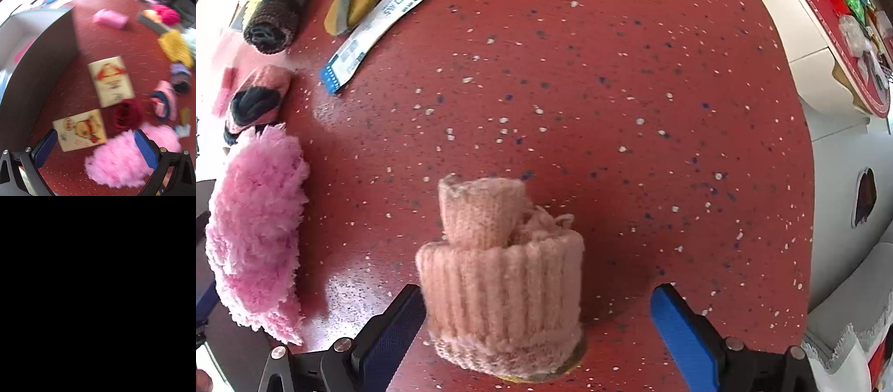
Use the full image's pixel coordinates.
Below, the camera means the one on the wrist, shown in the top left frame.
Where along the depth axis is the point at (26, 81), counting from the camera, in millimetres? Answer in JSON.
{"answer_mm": 93}
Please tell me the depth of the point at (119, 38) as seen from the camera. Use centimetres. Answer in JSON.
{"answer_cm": 16.9}
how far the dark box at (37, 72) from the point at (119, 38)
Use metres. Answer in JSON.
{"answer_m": 0.173}
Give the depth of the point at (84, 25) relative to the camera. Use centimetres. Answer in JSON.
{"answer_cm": 16.7}
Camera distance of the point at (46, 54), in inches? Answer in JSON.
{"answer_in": 4.1}
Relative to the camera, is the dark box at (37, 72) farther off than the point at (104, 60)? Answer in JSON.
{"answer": false}
